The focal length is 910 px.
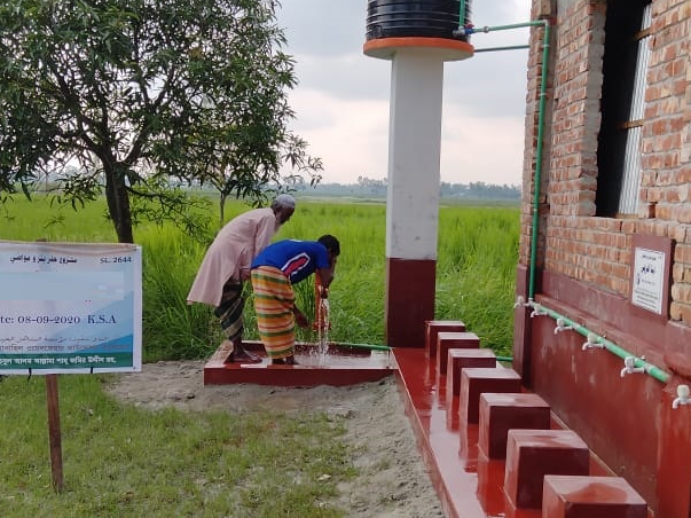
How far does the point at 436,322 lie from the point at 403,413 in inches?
55.4

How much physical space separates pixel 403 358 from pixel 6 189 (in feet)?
13.5

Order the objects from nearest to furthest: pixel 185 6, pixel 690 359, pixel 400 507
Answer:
pixel 690 359
pixel 400 507
pixel 185 6

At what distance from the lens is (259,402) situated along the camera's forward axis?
22.0 ft

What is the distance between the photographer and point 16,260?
5.07m

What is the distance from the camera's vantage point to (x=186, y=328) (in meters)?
8.87

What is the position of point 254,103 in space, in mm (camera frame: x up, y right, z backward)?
(1453, -849, -8549)

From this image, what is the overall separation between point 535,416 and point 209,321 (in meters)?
5.17

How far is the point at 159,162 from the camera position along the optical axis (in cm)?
869

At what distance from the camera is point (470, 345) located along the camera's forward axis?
6.47 m

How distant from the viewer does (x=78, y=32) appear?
7.74 m

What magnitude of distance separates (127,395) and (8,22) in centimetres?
336

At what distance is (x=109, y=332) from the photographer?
5144mm

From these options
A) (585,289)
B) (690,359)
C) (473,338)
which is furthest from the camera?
(473,338)

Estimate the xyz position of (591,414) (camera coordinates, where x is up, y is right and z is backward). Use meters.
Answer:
(-0.88, 1.39, -5.09)

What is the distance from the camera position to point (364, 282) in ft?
33.5

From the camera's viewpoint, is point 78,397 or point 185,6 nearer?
point 78,397

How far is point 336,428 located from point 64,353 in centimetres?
195

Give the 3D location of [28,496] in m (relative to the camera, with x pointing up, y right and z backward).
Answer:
(-1.26, -1.68, -4.77)

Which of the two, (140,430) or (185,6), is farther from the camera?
(185,6)

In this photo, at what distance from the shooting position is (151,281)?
929 centimetres

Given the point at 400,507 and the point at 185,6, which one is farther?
the point at 185,6

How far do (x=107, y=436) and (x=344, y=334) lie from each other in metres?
3.55
